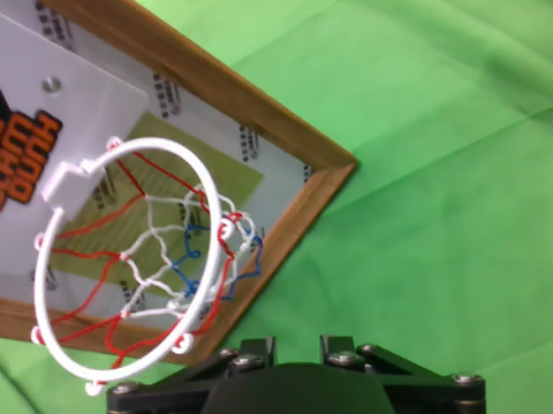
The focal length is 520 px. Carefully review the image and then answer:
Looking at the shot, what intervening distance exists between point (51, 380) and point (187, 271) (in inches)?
10.40

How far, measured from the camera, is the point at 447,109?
0.459 m

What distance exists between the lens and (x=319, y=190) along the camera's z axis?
481mm

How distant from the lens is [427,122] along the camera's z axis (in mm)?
465

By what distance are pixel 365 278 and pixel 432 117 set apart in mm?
160

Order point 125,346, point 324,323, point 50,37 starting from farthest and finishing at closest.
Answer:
point 324,323 → point 125,346 → point 50,37

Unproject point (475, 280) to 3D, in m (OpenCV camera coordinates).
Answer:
(0.174, 0.064, 0.447)

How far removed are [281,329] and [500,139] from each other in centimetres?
26.8

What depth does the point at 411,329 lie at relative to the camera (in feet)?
1.525

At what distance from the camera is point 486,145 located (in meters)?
0.447

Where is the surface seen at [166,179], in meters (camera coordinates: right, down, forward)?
(-0.083, -0.020, 0.397)

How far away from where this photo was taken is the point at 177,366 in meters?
0.548

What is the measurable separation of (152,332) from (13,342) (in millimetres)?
238

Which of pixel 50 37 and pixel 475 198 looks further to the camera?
pixel 475 198

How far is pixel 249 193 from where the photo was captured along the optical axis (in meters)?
0.451

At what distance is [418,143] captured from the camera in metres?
0.468

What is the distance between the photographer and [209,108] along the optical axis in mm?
389

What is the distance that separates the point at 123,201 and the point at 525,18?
0.365 meters

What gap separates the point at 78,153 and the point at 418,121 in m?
0.288

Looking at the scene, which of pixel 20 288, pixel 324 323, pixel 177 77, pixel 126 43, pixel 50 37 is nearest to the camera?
pixel 50 37

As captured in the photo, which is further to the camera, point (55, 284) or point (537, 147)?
point (537, 147)

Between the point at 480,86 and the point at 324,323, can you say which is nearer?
the point at 480,86

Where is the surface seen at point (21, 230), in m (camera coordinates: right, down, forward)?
(-0.173, 0.016, 0.365)
